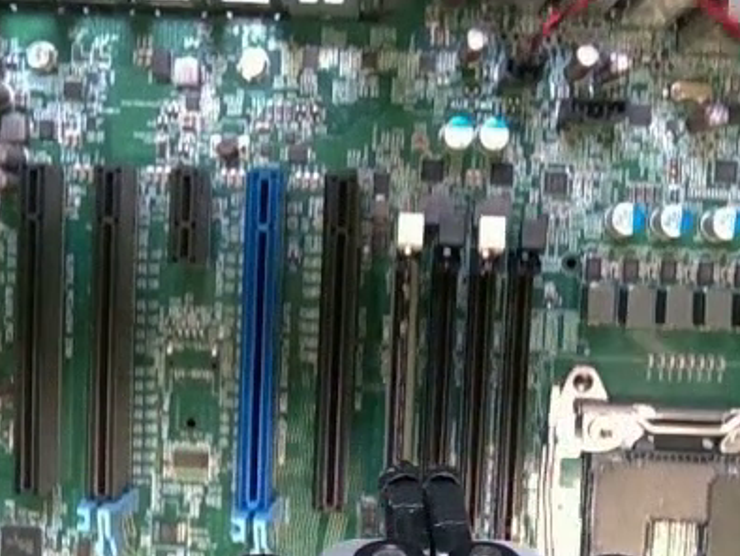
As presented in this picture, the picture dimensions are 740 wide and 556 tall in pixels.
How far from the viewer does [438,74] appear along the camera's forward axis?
19.9 centimetres

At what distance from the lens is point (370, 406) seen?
0.202 m

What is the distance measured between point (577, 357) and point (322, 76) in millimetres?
103

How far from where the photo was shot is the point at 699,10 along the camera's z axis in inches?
7.21

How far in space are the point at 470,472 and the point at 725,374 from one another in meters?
0.074

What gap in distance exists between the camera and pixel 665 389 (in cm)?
20.1

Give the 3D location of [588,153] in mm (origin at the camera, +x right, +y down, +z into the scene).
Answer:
(59, -34, 200)

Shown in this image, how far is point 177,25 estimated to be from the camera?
19.9 centimetres

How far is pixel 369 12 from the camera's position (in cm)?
19.7

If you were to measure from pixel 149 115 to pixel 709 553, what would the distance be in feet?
0.635

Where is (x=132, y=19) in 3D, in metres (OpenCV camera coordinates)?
(-0.064, -0.070, 0.199)

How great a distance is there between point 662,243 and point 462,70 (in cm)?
7.1

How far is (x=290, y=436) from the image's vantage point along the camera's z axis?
20.3cm

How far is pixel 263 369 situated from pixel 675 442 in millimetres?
112

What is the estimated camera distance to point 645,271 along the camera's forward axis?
0.200 meters

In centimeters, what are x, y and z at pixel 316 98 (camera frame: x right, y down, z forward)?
(-1.4, -4.8, 20.0)

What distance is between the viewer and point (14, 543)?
20.3 cm
